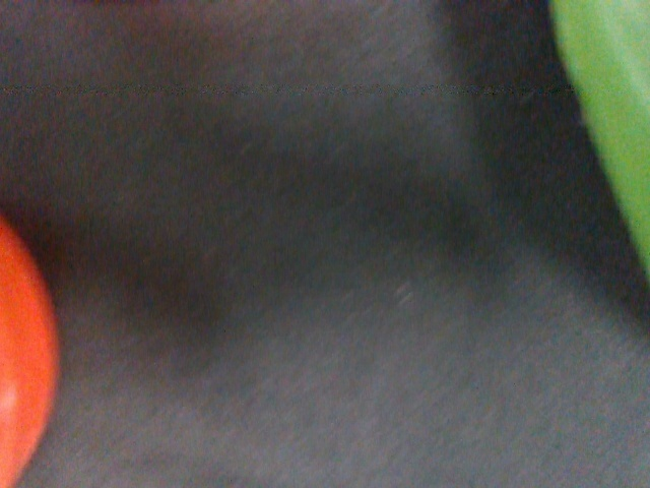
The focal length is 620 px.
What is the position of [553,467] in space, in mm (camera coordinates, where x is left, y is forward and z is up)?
(-55, 150, -54)

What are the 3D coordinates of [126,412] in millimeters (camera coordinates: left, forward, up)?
(49, 151, -41)

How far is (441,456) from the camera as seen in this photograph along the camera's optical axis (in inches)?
5.93

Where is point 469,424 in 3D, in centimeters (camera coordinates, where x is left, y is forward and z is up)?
(-3.5, 15.0, -4.3)

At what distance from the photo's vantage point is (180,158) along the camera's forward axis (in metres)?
0.151

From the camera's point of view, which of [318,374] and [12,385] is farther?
[318,374]

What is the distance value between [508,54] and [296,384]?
95mm

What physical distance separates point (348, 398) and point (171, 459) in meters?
0.046

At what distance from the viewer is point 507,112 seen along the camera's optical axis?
0.150 m

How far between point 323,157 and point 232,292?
40mm

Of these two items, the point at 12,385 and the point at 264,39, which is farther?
the point at 264,39

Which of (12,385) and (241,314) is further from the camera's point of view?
(241,314)

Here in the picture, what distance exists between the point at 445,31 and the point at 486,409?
92 mm

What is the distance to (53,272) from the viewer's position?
0.151 meters

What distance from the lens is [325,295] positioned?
150 mm

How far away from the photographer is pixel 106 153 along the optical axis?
151 mm

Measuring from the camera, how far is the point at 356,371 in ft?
0.494

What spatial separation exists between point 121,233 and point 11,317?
1.40 inches

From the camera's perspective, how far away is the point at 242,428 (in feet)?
0.496

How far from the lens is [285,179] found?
150 mm

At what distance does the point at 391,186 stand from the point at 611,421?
77 millimetres
